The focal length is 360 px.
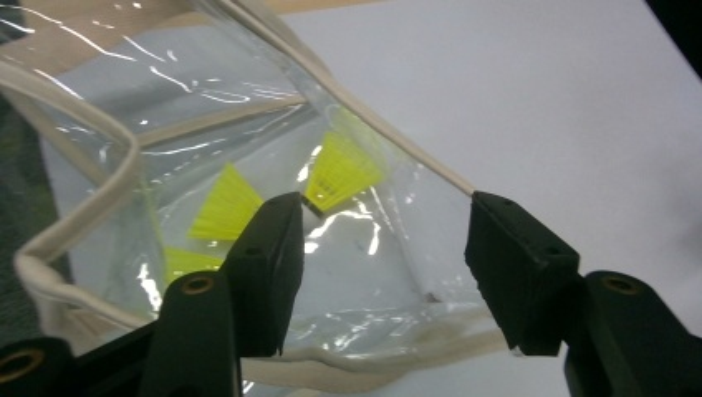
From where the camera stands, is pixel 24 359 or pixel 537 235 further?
pixel 537 235

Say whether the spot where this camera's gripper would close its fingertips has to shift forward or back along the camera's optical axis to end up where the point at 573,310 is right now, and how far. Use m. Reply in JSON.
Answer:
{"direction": "back", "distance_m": 0.042}

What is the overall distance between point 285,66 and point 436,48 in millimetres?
182

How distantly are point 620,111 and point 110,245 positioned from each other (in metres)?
0.592

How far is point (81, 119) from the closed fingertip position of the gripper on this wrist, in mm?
147

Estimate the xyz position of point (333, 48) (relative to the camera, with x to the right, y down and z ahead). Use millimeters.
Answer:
(-19, -160, 383)

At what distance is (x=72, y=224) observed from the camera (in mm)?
121

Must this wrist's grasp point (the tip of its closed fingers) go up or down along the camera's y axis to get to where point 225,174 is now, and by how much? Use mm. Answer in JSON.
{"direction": "up", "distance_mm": 29}

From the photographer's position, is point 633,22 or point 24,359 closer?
point 24,359

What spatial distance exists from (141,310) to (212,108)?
180 mm

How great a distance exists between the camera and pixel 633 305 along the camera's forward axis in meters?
0.061

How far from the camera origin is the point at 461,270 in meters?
0.344

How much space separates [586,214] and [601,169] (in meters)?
0.068

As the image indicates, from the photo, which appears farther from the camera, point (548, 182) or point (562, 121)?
point (562, 121)

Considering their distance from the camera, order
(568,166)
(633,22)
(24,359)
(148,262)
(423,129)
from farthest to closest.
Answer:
(633,22), (568,166), (423,129), (148,262), (24,359)

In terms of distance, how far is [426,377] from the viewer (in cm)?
30.6

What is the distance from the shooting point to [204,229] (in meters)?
0.293

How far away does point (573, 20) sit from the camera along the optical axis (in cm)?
49.9

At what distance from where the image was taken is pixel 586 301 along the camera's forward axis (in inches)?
2.57

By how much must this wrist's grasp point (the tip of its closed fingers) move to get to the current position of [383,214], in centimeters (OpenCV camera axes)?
(2.0, 0.7, 22.7)

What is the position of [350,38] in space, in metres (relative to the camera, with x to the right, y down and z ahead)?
(-0.001, -0.175, 0.392)

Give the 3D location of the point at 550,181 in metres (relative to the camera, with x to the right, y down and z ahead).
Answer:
(0.225, -0.020, 0.404)

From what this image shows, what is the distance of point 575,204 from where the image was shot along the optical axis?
0.402 meters

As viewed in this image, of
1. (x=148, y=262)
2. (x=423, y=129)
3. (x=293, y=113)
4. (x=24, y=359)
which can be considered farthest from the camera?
(x=423, y=129)

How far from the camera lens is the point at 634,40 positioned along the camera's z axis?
1.698ft

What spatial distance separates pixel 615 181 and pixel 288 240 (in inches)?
18.84

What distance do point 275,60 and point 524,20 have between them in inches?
13.41
